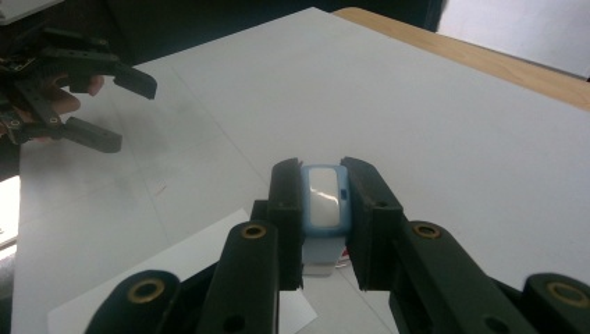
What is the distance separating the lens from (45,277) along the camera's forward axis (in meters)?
0.223

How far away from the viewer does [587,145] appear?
0.862 ft

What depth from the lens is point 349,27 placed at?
494 millimetres

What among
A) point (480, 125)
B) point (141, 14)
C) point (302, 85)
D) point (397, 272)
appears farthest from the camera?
point (141, 14)

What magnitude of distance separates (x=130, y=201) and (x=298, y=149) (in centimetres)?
16.1

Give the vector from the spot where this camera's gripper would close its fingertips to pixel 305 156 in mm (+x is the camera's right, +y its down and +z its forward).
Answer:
(2, -16, 176)

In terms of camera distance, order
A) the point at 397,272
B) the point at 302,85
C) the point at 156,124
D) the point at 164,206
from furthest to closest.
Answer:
the point at 302,85, the point at 156,124, the point at 164,206, the point at 397,272

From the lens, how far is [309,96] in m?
0.360

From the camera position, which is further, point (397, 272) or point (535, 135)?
point (535, 135)

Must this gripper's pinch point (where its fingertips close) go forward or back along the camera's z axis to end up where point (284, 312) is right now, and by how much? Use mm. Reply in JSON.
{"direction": "forward", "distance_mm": 77}

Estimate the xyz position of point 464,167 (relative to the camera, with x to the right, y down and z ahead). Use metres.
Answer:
(0.146, 0.001, 0.258)

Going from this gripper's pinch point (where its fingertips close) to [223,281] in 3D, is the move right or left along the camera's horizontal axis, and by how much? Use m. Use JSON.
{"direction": "left", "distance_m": 0.022}

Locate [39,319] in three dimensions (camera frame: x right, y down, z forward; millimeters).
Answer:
(-170, 102, 201)

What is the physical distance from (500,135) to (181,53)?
1.464ft

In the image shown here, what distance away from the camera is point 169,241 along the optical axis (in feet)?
0.772

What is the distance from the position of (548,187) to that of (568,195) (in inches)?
0.50

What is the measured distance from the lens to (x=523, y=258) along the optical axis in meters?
0.199

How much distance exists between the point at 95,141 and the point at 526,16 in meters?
1.614

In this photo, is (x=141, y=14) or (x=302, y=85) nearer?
(x=302, y=85)

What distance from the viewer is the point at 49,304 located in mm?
208

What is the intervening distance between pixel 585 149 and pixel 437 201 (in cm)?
14.6

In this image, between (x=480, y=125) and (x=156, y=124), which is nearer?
(x=480, y=125)

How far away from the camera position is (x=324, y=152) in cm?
29.0

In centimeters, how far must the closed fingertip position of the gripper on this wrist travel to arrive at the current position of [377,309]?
11.7

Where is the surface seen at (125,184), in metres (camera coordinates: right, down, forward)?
(-0.160, 0.017, 0.286)

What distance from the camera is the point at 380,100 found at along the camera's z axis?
341mm

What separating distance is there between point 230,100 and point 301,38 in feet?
0.613
